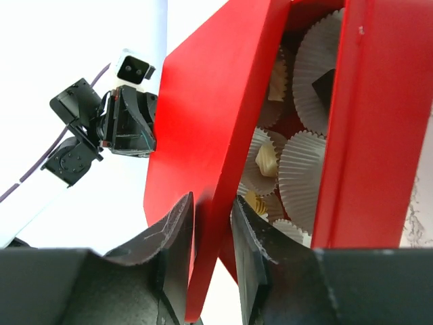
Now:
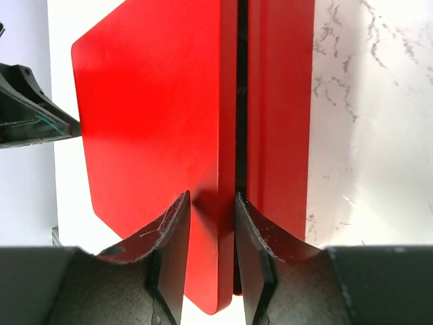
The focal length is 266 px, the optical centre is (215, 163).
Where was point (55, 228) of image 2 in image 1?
hidden
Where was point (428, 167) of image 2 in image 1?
out of view
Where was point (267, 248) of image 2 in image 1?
on the gripper
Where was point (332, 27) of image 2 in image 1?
out of view
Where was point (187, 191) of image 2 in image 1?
moved
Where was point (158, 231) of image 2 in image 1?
on the gripper
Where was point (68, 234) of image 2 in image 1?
hidden
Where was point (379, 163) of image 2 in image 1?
out of view
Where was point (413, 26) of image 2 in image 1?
out of view
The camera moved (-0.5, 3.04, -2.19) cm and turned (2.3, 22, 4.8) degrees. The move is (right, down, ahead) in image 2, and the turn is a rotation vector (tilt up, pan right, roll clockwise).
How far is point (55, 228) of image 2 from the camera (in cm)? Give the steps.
Same point in image 1: hidden, so can't triangulate
Depth ≈ 79.8 cm
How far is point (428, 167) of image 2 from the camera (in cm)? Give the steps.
Same point in image 1: out of view, so can't triangulate
Depth ≈ 13.8 cm
